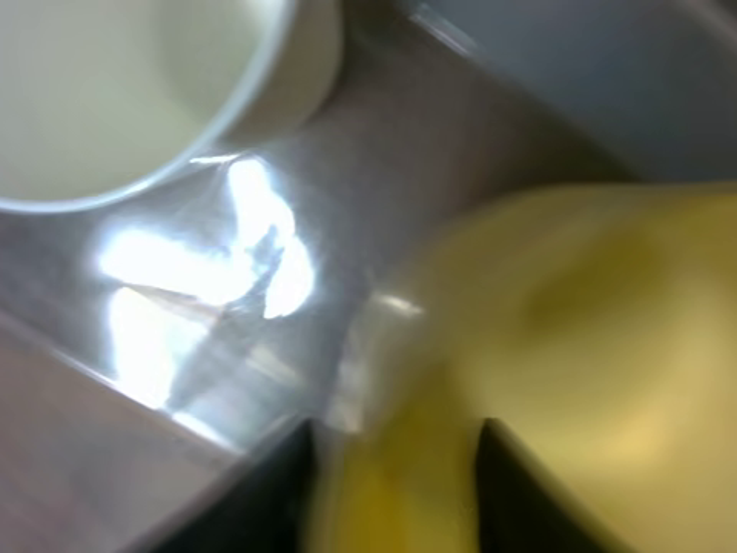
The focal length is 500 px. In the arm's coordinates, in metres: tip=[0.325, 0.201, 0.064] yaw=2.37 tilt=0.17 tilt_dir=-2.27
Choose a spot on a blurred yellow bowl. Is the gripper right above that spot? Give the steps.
Blurred yellow bowl: pixel (637, 338)
Spot straight below the gripper: (392, 323)
Error right in the image ≈ 0.075 m
Error up in the image ≈ 0.000 m
Image right, in the arm's axes = (cos(yaw), sin(yaw)) = (cos(2.37), sin(2.37)) = (-0.717, 0.697)
Image up, in the arm's axes = (-sin(yaw), cos(yaw)) = (-0.697, -0.717)
Move = error right × image right + error up × image up = 0.075 × (-0.717, 0.697) + 0.000 × (-0.697, -0.717) = (-0.054, 0.052) m
New position = tip + move = (0.325, 0.201) + (-0.054, 0.052) = (0.271, 0.253) m
Distance to move = √((-0.054)² + 0.052²) = 0.075 m
Lined up (within 0.02 m)? 0.075 ≥ 0.02, so no
